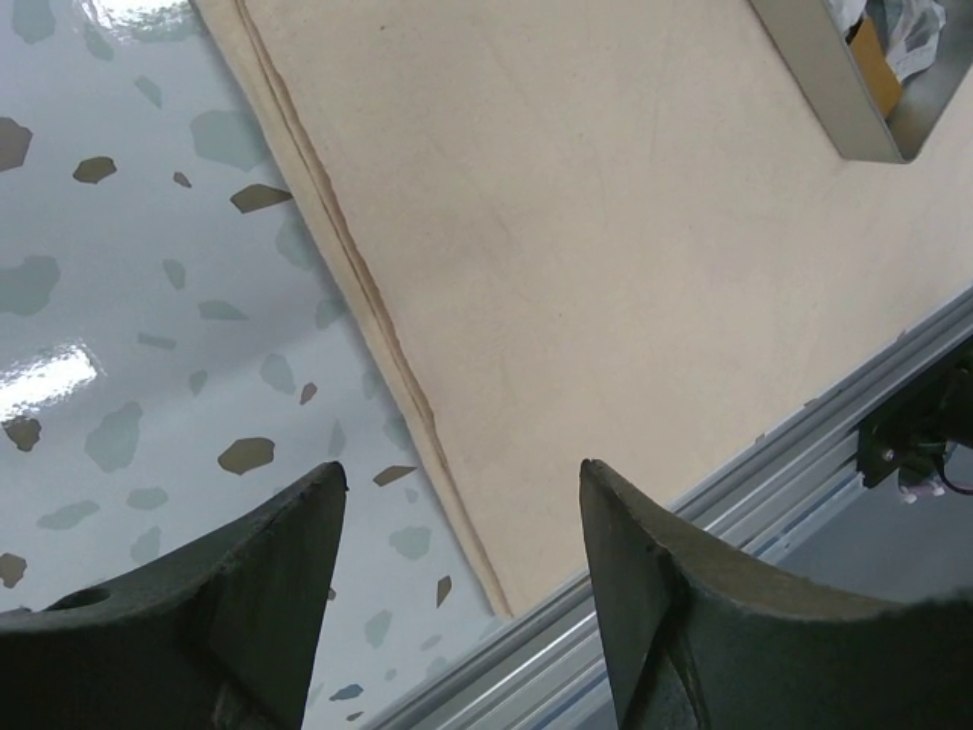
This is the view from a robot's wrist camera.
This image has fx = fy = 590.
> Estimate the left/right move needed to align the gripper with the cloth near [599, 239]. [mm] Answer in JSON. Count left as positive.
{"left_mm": -53}
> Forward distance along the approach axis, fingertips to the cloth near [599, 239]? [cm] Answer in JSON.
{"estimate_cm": 12.9}
